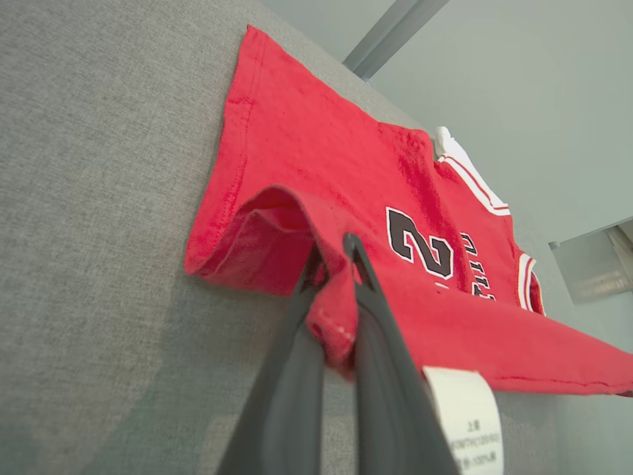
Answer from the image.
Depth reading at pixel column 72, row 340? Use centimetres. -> About 12.1 centimeters.
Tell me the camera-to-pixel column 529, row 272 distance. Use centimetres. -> Looks like 38.4 centimeters.
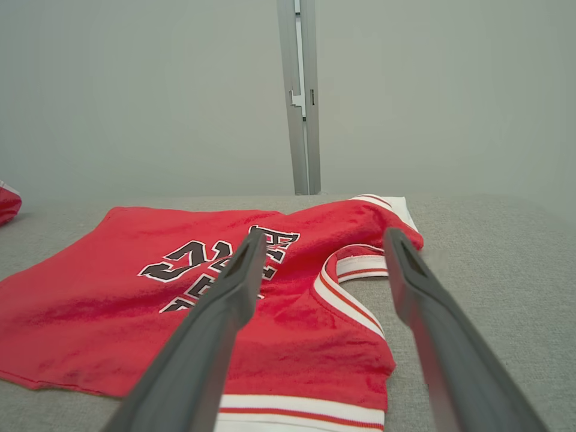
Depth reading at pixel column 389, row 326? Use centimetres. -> About 24.5 centimeters.
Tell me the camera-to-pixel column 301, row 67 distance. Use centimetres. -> Looks like 67.3 centimeters.
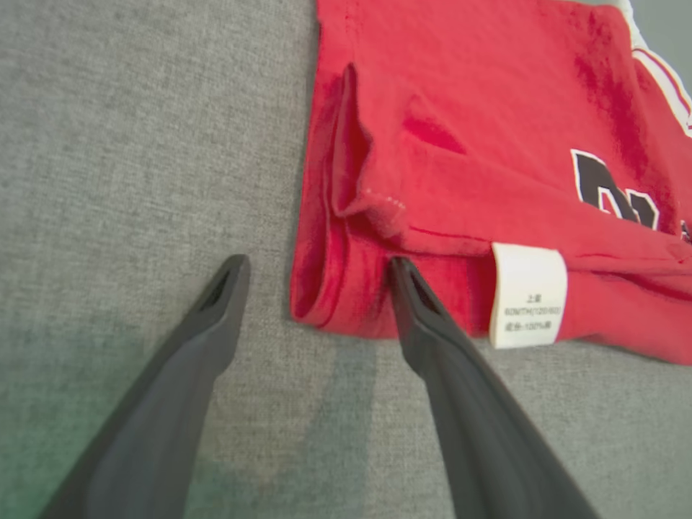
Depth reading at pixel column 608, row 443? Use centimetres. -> About 16.6 centimeters.
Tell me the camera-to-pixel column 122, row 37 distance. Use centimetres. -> Looks like 8.2 centimeters.
